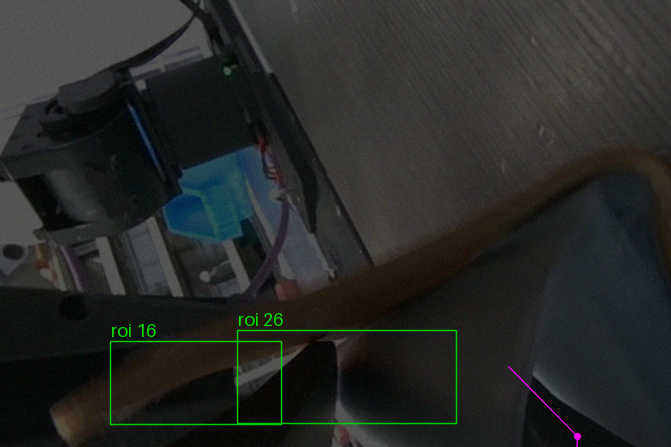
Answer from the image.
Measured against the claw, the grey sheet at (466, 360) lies right.
